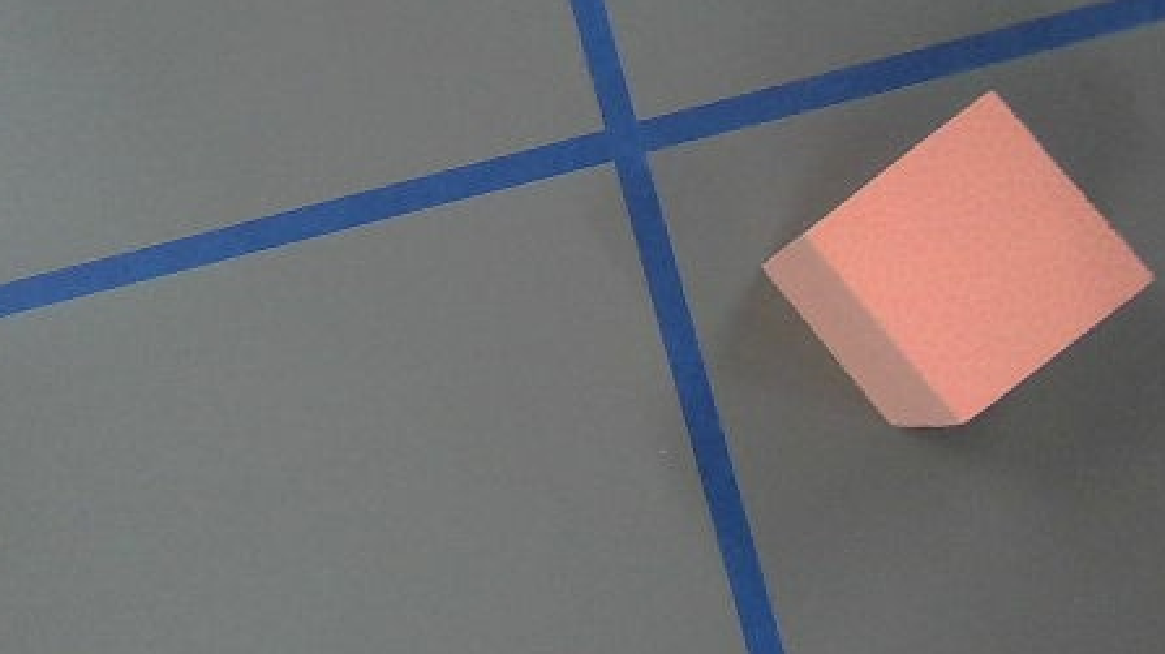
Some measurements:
> How broad is the orange block near (957, 261), in millimetres?
79 mm
> Distance of the orange block near (957, 261) from the lens, in millimetres?
307 mm
